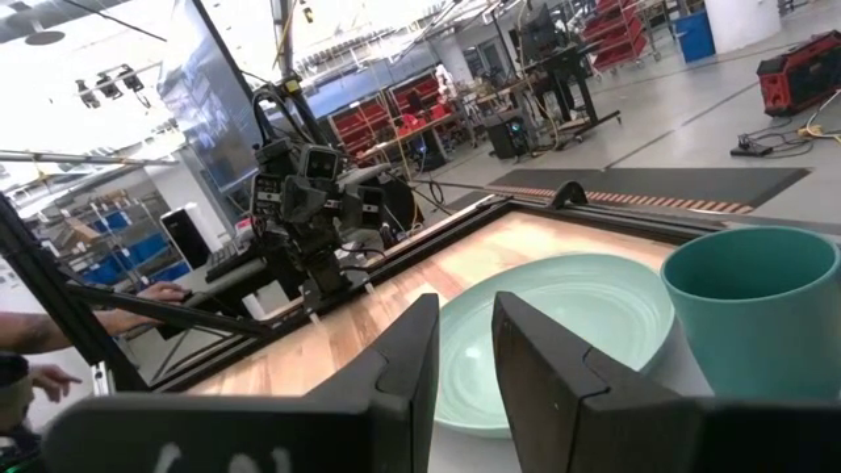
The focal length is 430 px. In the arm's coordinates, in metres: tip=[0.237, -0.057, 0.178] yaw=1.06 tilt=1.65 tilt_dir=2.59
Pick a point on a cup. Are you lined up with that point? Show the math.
Cup: pixel (749, 276)
Going straight down, the gripper lands: below the picture
Offset right in the picture ≈ 0.154 m
Offset up in the picture ≈ 0.146 m
Picture right, in the arm's axes = (cos(yaw), sin(yaw)) = (cos(1.06), sin(1.06)) = (0.489, 0.872)
Picture up, in the arm's axes = (-sin(yaw), cos(yaw)) = (-0.872, 0.489)
Move = offset right * picture right + offset up * picture up = 0.154 * (0.489, 0.872) + 0.146 * (-0.872, 0.489) = (-0.052, 0.206) m
New position = tip + move = (0.237, -0.057) + (-0.052, 0.206) = (0.185, 0.149) m
Distance to move = sqrt((-0.052)^2 + 0.206^2) = 0.212 m
Lined up (within 0.02 m)? 0.212 >= 0.02, so no
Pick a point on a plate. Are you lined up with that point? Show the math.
Plate: pixel (597, 291)
Going straight down, the gripper lands: below the picture
Offset right in the picture ≈ 0.099 m
Offset up in the picture ≈ 0.302 m
Picture right, in the arm's axes = (cos(yaw), sin(yaw)) = (cos(1.06), sin(1.06)) = (0.489, 0.872)
Picture up, in the arm's axes = (-sin(yaw), cos(yaw)) = (-0.872, 0.489)
Move = offset right * picture right + offset up * picture up = 0.099 * (0.489, 0.872) + 0.302 * (-0.872, 0.489) = (-0.215, 0.234) m
New position = tip + move = (0.237, -0.057) + (-0.215, 0.234) = (0.022, 0.177) m
Distance to move = sqrt((-0.215)^2 + 0.234^2) = 0.318 m
Lined up (within 0.02 m)? 0.318 >= 0.02, so no
